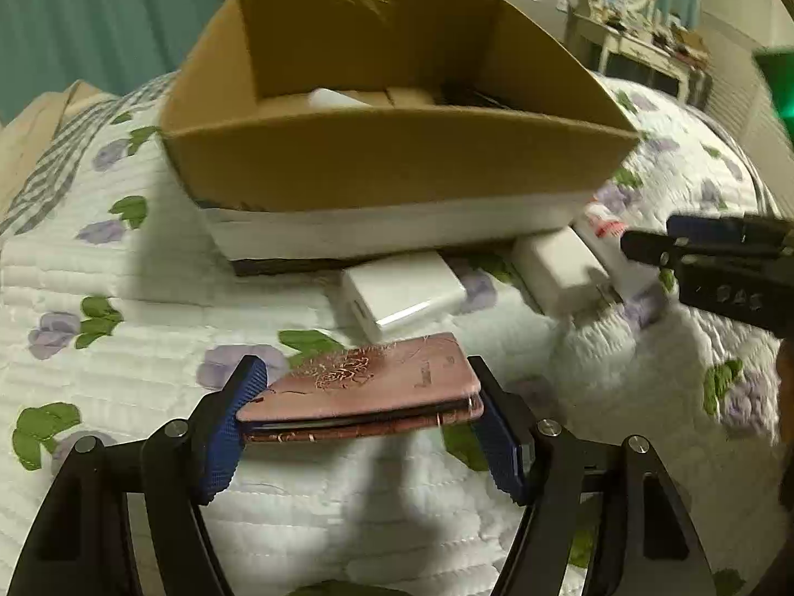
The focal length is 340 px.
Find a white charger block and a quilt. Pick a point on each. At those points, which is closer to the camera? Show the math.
White charger block: at (402, 294), depth ≈ 16.1 cm
Quilt: at (101, 392), depth ≈ 11.7 cm
Depths: 11.7 < 16.1
Answer: quilt
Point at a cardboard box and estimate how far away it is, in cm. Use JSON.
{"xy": [391, 168], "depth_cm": 11.8}
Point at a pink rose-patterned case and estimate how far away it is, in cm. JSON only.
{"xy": [369, 387], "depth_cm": 9.1}
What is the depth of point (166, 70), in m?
1.063
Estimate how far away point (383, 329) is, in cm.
15.1
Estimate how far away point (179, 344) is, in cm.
15.0
